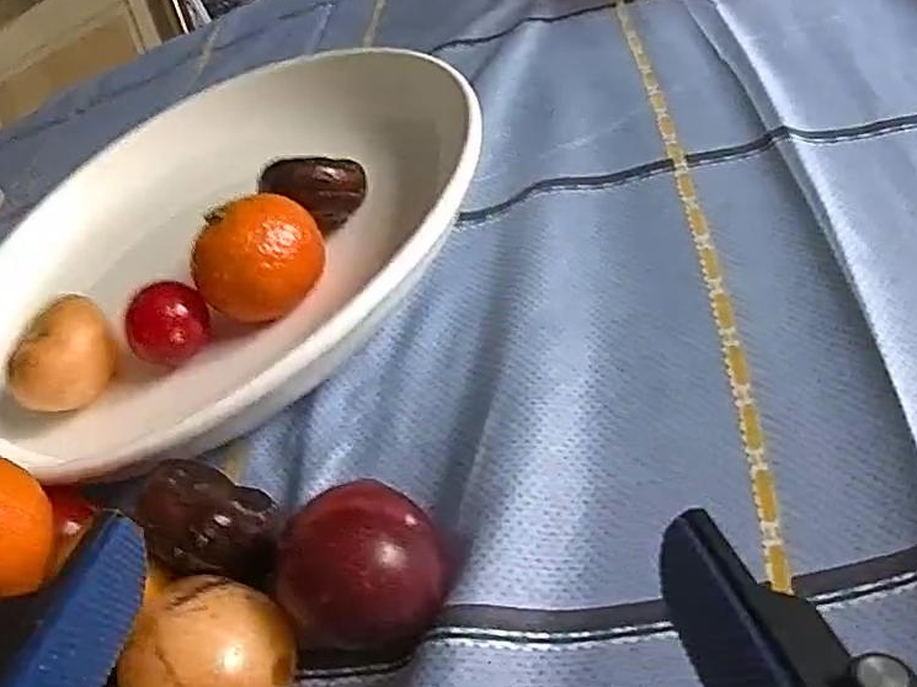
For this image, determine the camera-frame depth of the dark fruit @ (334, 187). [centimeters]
Roughly 27.0 cm.
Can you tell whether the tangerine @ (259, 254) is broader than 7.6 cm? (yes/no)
No.
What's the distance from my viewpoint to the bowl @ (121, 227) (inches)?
Roughly 14.6 in.
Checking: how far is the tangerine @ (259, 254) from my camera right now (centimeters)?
Roughly 24.4 cm.
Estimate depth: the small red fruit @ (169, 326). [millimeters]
Roughly 251 mm.
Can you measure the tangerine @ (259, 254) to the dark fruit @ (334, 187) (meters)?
Roughly 0.043 m.
